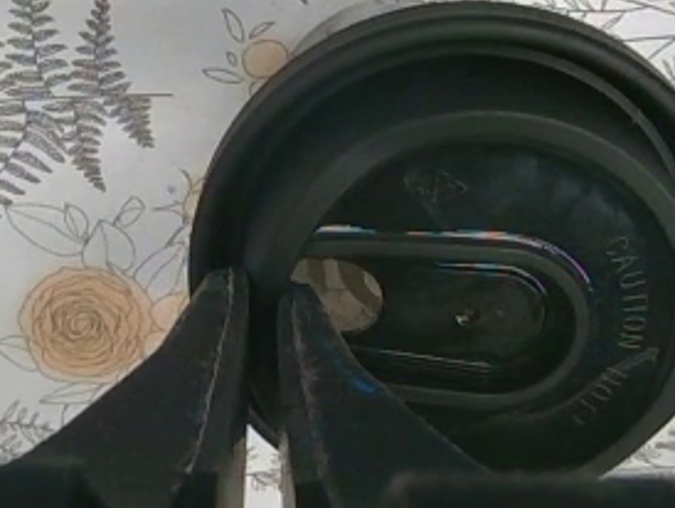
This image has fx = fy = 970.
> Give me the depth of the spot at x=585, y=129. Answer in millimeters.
around 136 millimeters
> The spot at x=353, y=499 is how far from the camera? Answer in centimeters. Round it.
around 7 centimeters
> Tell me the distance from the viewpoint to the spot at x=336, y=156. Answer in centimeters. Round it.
around 13 centimeters
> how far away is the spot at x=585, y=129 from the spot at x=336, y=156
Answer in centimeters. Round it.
around 3 centimeters
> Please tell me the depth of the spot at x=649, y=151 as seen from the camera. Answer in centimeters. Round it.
around 14 centimeters
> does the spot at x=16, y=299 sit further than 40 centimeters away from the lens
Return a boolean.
false
